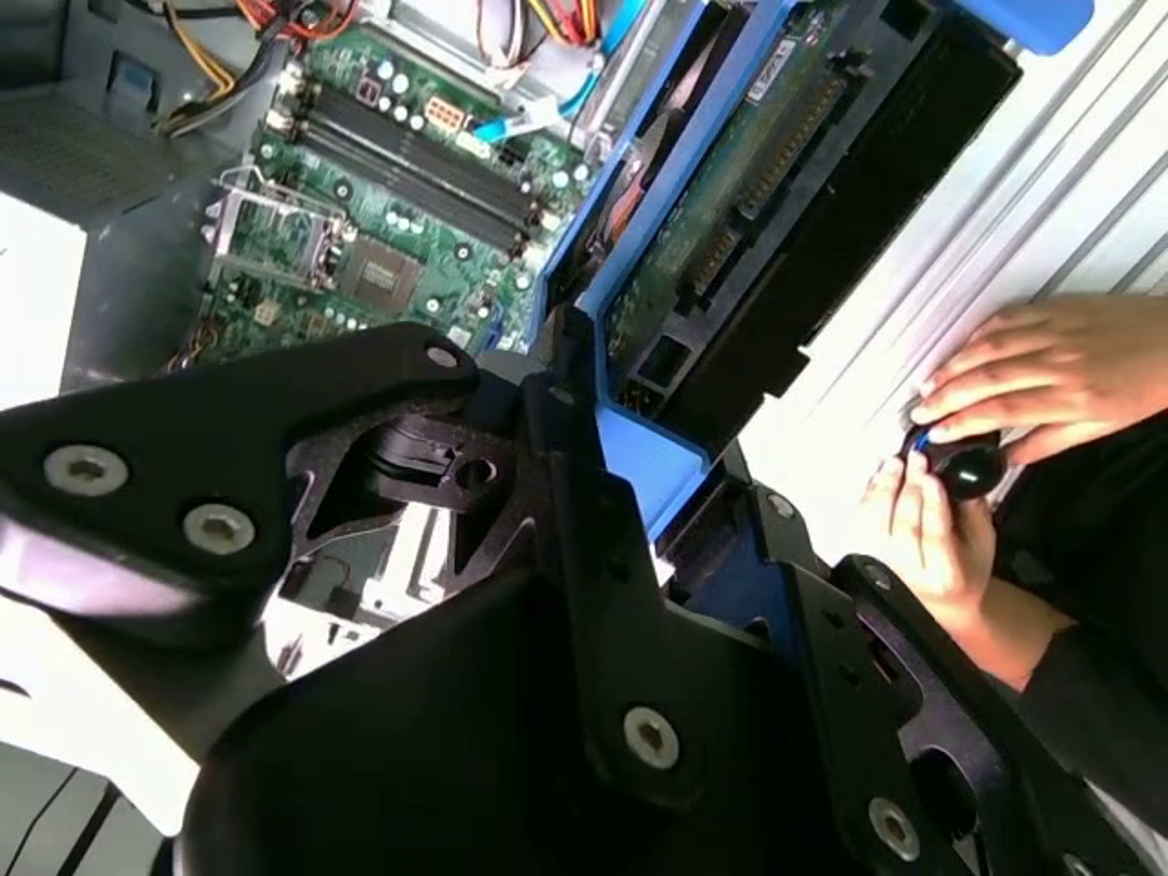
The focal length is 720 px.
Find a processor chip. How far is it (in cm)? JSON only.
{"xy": [378, 274], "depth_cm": 43.4}
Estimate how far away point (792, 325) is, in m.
0.127
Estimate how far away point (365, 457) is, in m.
0.105
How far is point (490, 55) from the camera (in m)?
0.380
